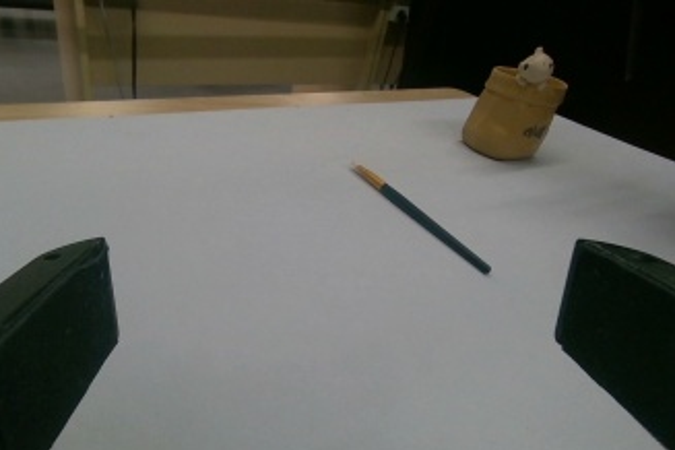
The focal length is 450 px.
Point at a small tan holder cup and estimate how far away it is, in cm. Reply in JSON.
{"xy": [512, 114], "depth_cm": 42.8}
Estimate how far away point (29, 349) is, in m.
0.07
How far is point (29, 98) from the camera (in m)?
2.16
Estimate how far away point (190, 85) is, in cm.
163.5
